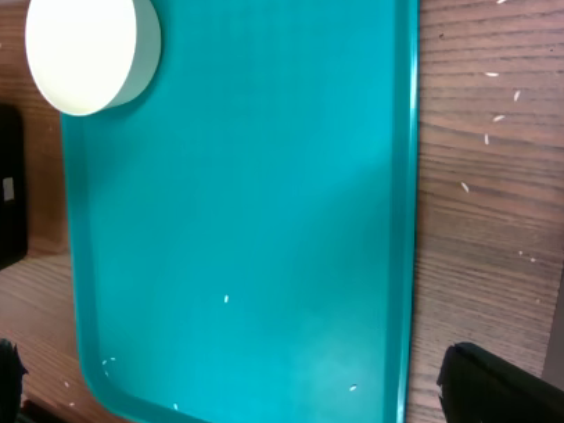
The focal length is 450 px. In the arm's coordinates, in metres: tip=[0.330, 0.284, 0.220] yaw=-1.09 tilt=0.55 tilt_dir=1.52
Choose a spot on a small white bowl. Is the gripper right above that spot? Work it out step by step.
Small white bowl: at (90, 27)
Where the gripper would land: (394, 207)
Error right in the image ≈ -0.225 m
Error up in the image ≈ 0.128 m
Image right, in the arm's axes = (cos(yaw), sin(yaw)) = (cos(-1.09), sin(-1.09)) = (0.462, -0.887)
Image up, in the arm's axes = (-sin(yaw), cos(yaw)) = (0.887, 0.462)
Move = error right × image right + error up × image up = -0.225 × (0.462, -0.887) + 0.128 × (0.887, 0.462) = (0.010, 0.259) m
New position = tip + move = (0.330, 0.284) + (0.010, 0.259) = (0.340, 0.543) m
Distance to move = √(0.010² + 0.259²) = 0.259 m
Lined up (within 0.02 m)? 0.259 ≥ 0.02, so no
